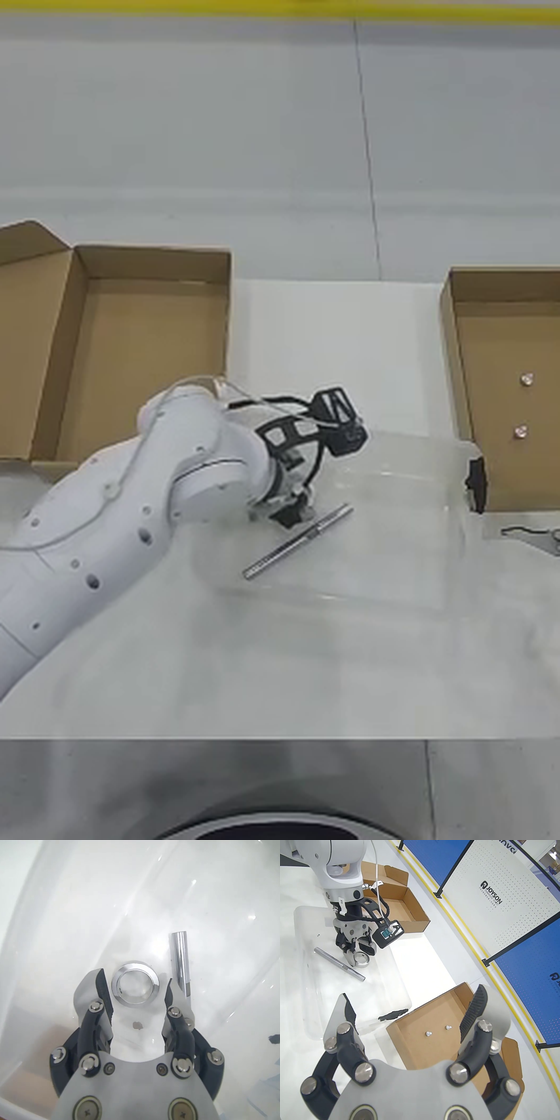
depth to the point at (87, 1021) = 81 mm
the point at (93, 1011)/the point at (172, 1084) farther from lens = the point at (93, 1011)
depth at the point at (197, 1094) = 49 mm
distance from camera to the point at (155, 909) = 125 mm
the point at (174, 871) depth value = 117 mm
